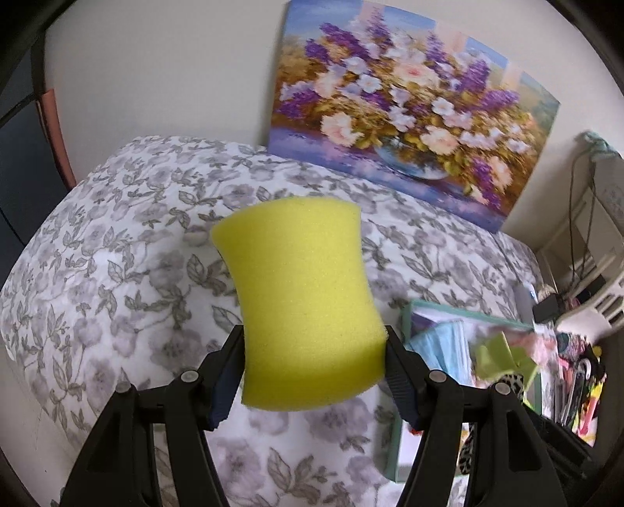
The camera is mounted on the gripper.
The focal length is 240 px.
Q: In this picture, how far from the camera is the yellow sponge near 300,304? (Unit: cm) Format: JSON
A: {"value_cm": 9.5}
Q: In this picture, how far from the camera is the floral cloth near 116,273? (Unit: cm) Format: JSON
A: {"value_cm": 28.3}
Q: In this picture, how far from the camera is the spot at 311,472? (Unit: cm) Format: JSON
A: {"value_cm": 18.7}
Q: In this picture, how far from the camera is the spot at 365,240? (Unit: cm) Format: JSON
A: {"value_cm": 38.5}
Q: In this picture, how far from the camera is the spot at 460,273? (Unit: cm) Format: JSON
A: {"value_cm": 37.4}
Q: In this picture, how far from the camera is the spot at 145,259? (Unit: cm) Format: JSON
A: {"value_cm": 30.4}
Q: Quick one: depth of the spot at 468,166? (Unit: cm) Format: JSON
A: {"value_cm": 39.3}
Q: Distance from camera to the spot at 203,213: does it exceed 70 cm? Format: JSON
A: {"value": false}
